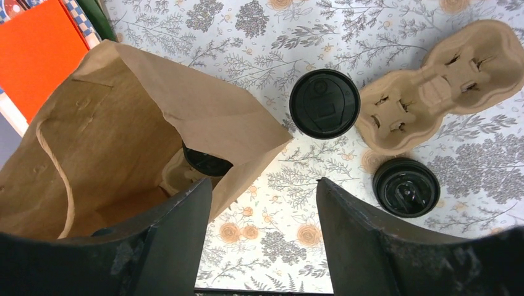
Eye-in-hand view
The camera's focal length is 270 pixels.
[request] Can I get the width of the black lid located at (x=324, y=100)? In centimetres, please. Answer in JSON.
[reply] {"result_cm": 8.6}
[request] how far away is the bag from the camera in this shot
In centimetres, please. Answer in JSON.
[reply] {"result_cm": 28.1}
